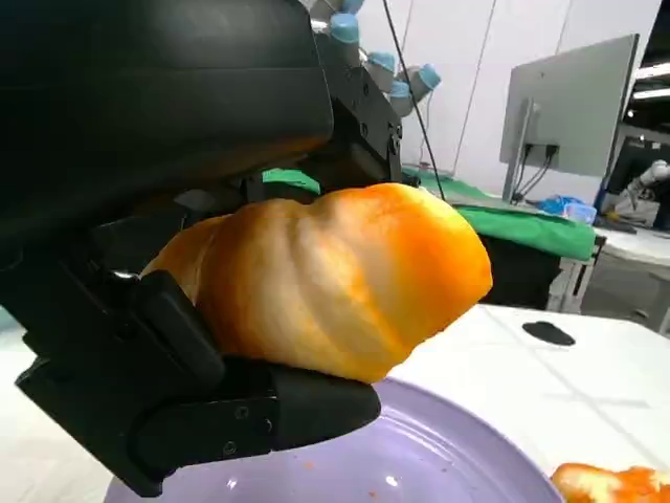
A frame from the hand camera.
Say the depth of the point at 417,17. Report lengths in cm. 178.2cm
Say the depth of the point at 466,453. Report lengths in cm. 23.9cm
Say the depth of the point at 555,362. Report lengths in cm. 44.9cm
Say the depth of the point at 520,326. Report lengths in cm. 54.6cm
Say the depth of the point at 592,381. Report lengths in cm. 41.3cm
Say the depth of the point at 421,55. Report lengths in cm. 182.6cm
